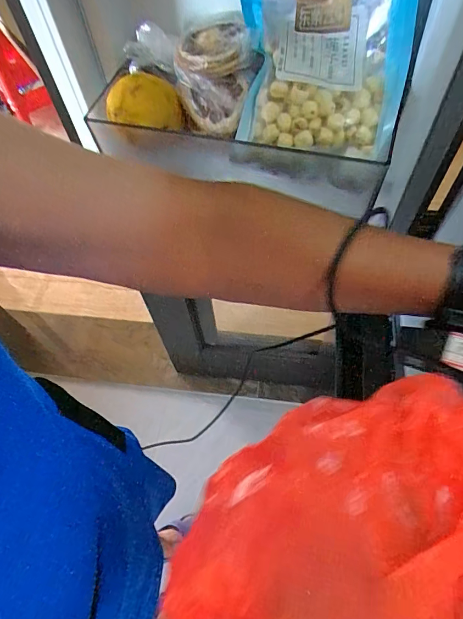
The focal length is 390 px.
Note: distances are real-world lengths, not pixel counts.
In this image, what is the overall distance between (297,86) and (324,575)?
1.060 feet

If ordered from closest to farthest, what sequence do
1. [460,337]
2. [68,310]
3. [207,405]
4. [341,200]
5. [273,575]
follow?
[273,575] → [460,337] → [341,200] → [207,405] → [68,310]

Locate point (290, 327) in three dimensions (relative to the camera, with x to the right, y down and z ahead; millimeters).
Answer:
(226, 70, 1490)

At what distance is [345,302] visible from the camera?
12.04 inches

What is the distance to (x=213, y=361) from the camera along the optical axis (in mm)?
1372

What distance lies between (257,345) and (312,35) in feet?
3.358

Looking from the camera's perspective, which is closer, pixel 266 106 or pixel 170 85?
pixel 266 106

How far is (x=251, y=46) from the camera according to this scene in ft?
1.076

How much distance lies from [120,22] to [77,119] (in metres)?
0.099

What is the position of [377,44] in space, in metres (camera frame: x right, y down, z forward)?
(0.117, -0.211, 0.313)

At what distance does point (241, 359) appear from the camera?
4.386 feet

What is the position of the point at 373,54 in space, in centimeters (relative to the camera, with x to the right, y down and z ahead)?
(11.8, -21.1, 32.5)

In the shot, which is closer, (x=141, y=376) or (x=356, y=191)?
(x=356, y=191)

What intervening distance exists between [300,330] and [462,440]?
4.316 feet

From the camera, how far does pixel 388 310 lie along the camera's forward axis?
0.983 ft

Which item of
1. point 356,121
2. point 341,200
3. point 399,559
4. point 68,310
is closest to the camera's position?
point 399,559

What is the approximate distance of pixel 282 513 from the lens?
6.47 inches

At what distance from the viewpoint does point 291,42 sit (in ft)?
1.079

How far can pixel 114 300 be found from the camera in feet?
5.571

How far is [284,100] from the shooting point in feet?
1.047

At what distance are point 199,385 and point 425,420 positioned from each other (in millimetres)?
1294

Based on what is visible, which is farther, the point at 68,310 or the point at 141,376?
the point at 68,310

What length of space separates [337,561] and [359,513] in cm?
2.0
